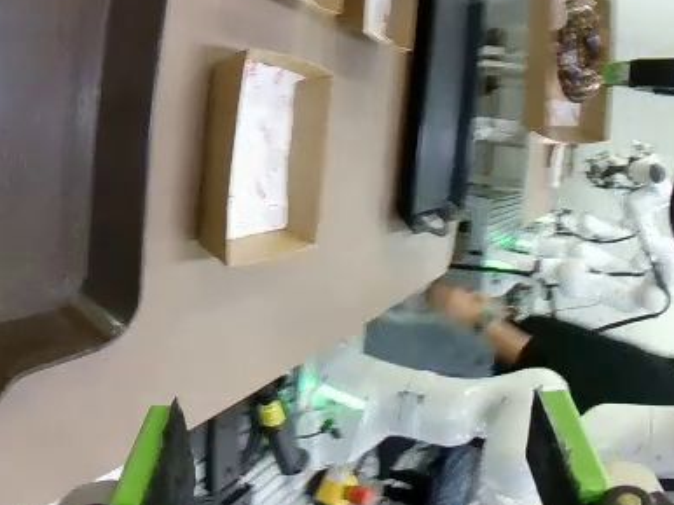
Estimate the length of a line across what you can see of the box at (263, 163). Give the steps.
Actual size ≈ 15.5 cm
Endpoints: (256, 261), (272, 52)
Size in pixels = √((272 - 256)² + (261 - 52)²) = 210 px
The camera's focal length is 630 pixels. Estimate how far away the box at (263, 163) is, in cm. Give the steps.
Depth = focal length · actual size / size in pixels = 630 · 15.5 / 210 = 46.5 cm
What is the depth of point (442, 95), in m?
0.900
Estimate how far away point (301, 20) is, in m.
0.505
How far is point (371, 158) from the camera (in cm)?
68.8
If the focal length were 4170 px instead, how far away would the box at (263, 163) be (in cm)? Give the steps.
Depth = focal length · actual size / size in pixels = 4170 · 15.5 / 210 = 307.8 cm
